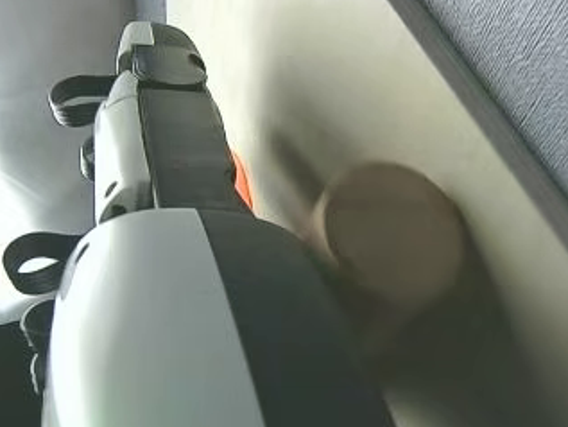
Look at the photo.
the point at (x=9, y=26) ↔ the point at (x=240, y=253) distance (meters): 0.31
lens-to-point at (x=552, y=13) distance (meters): 0.08
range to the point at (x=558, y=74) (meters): 0.09
